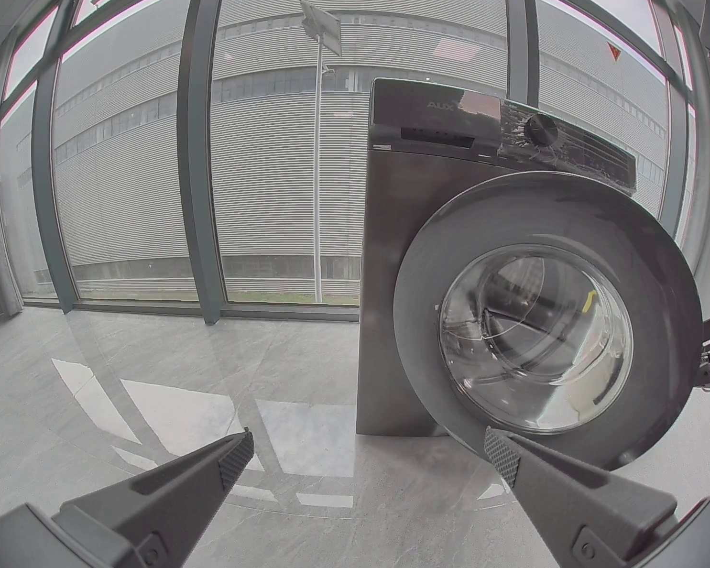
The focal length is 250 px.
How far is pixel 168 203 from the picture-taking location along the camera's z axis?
1112mm

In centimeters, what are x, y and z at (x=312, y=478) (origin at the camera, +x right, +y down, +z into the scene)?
(-11.4, 49.3, 51.8)

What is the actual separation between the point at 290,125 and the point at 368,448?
1.284 metres

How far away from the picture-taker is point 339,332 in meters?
1.189

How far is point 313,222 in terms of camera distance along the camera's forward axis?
1.169m

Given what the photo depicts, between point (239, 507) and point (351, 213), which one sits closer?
point (239, 507)

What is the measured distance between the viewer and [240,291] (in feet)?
4.329

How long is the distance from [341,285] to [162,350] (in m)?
0.940

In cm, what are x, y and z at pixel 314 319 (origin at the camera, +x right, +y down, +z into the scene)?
(-21.3, 18.2, 128.7)

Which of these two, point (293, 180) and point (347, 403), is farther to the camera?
point (293, 180)

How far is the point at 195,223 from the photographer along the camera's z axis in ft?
3.402

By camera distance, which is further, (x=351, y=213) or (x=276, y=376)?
(x=351, y=213)

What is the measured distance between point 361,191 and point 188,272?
3.372 feet

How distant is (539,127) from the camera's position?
1.074 ft

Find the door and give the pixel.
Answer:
(469, 230)

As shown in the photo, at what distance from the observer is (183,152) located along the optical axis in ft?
2.997

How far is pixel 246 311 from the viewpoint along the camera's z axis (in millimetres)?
1282

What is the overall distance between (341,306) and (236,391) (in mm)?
688
